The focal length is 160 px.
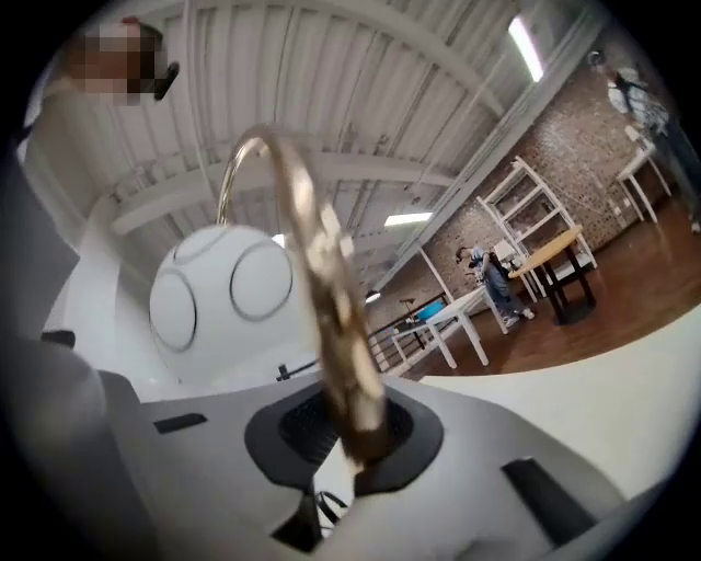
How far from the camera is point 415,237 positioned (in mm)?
4500

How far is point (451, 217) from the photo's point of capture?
3.54 m

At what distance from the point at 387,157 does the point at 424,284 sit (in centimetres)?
385.4

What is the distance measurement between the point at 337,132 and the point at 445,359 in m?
3.67

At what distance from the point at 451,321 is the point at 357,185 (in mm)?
4259

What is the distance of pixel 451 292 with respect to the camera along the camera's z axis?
4.18 metres

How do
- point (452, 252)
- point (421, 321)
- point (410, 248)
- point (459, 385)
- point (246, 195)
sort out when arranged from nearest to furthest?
point (459, 385), point (246, 195), point (421, 321), point (452, 252), point (410, 248)

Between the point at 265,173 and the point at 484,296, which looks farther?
the point at 484,296

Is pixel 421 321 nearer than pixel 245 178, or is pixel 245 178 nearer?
pixel 245 178

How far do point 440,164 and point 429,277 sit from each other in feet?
10.06

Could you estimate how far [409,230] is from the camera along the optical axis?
14.163 feet

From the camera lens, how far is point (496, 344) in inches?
69.50

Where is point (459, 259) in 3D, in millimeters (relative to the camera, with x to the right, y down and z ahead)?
(1826, -427, 2526)

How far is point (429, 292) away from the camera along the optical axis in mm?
4857

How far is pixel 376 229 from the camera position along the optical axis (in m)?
3.91

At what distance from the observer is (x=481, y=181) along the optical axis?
261.1cm

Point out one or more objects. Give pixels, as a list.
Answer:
- thin brass stem (330, 284)

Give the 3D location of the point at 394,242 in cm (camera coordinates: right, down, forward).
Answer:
(115.7, -114.0, 439.5)
